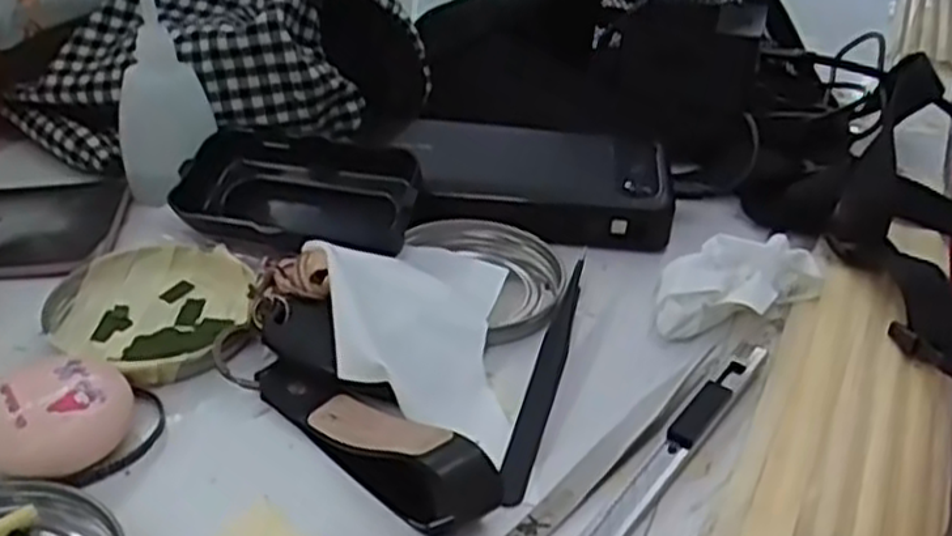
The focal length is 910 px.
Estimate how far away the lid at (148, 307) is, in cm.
35.5
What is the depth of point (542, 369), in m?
0.340
